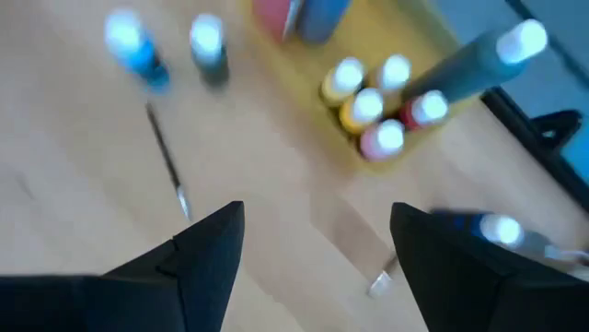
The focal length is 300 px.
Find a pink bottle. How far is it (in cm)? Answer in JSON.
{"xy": [381, 138], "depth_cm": 27.6}
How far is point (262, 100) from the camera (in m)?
0.361
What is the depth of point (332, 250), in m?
0.359
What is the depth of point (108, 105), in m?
0.331
